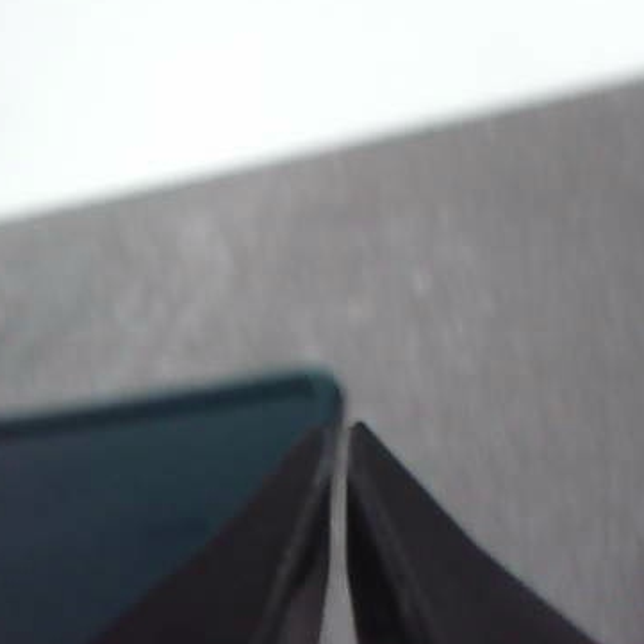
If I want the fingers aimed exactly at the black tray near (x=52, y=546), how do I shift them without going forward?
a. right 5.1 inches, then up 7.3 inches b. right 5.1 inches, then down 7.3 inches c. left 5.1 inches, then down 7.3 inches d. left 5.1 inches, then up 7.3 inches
c
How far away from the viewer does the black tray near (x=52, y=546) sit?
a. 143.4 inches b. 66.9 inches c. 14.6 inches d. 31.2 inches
c
